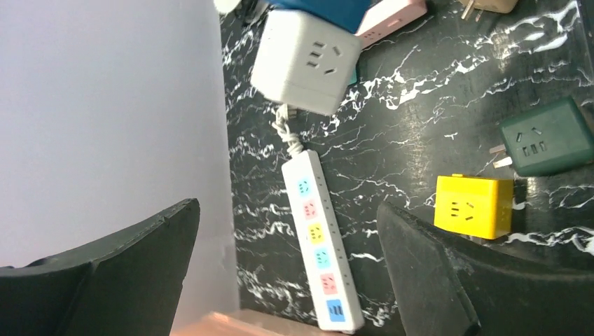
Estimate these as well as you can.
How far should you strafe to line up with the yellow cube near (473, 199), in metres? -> 0.185 m to the right
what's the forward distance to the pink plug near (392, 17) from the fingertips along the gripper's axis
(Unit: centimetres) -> 32.5 cm
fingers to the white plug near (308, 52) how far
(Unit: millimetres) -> 104 mm
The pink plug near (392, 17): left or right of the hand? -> Right
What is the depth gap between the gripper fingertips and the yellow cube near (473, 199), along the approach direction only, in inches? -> 3.5 in
